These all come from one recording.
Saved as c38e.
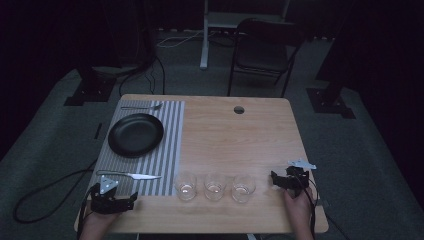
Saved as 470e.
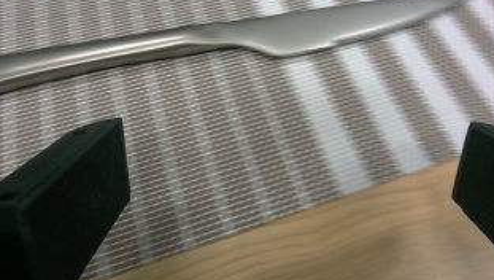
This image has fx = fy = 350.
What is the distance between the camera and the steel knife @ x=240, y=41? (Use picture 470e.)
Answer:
0.131 metres
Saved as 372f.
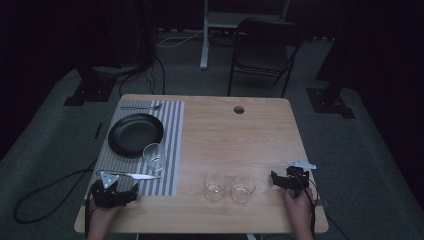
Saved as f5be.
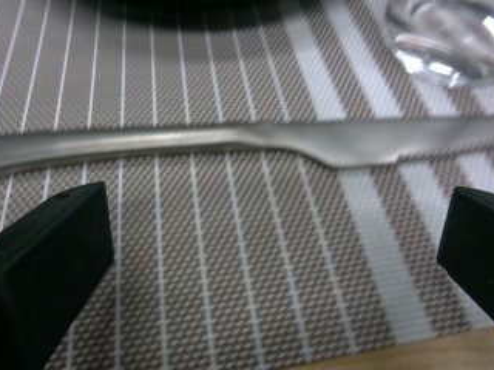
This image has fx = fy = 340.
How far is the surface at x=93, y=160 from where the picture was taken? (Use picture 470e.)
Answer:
0.074 metres
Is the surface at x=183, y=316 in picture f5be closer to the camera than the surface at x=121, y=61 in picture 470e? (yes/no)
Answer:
Yes
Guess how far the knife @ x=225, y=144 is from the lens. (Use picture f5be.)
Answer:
0.118 metres
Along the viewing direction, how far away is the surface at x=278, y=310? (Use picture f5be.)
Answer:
0.096 metres
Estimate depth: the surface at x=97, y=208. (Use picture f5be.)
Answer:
0.079 metres
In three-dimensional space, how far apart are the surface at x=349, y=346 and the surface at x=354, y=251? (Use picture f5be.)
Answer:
0.027 metres
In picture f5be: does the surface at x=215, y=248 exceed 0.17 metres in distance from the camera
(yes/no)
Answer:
No
